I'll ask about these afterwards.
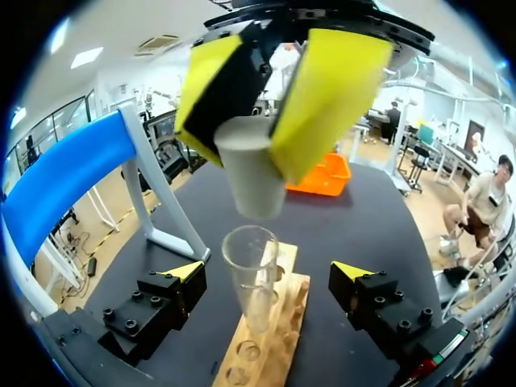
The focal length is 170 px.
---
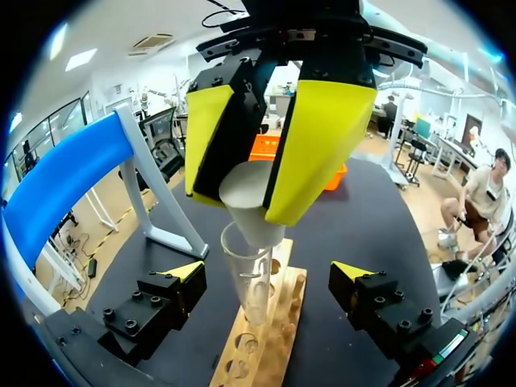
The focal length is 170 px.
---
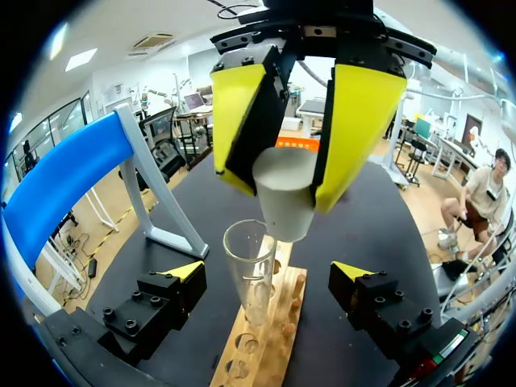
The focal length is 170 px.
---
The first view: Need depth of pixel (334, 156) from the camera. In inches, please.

19.0

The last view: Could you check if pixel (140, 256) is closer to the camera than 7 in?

nope

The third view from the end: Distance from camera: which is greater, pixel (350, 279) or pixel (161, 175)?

pixel (161, 175)

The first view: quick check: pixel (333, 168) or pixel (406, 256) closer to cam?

pixel (406, 256)

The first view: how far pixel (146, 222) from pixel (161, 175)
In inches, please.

6.0

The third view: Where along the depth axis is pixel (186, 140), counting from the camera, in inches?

88.3

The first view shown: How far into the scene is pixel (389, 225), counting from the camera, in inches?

13.3

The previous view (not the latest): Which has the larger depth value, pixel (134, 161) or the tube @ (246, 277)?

pixel (134, 161)

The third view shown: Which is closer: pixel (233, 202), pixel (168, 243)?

pixel (168, 243)

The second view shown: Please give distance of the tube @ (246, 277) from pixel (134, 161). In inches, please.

8.0

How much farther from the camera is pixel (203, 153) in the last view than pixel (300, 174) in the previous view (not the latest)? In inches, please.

89.9

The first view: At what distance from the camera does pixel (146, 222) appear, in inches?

11.1

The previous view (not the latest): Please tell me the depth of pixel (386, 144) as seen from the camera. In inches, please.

122.4

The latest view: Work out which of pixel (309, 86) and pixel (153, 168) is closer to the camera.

pixel (153, 168)

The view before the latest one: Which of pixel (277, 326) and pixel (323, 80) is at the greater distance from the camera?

pixel (277, 326)

